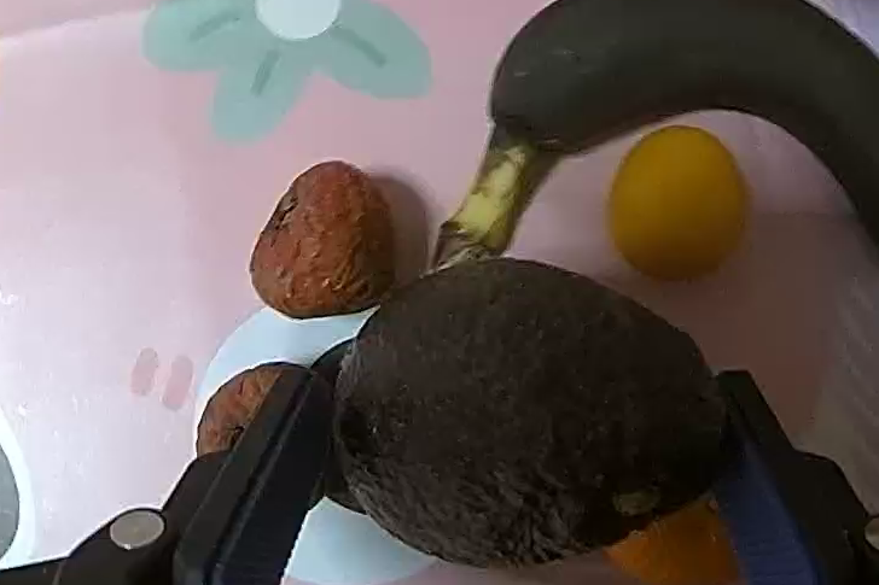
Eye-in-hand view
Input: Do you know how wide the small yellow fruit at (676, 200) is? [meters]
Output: ~0.03 meters
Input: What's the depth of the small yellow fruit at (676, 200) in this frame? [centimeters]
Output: ~16 centimeters
